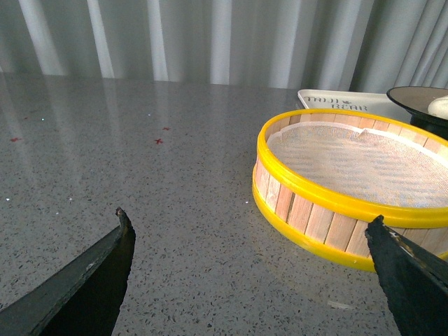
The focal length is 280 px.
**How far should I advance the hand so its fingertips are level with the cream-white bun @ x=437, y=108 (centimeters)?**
32.1 cm

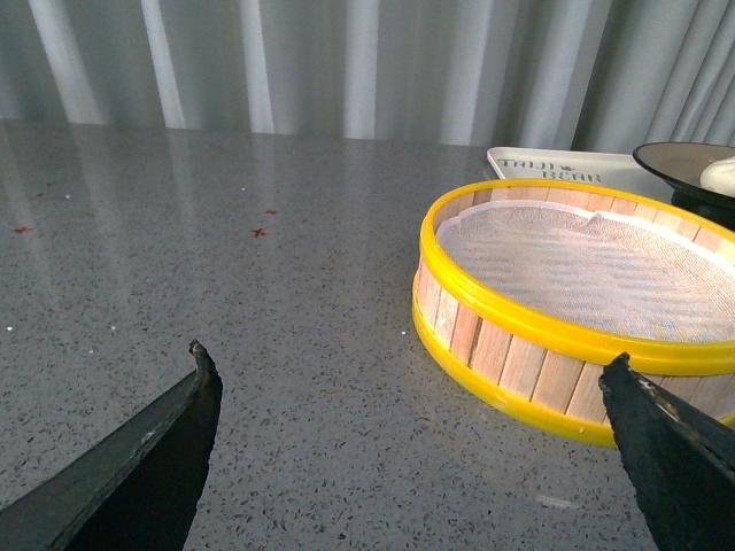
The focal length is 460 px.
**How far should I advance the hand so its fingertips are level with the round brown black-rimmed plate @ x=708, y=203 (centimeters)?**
31.0 cm

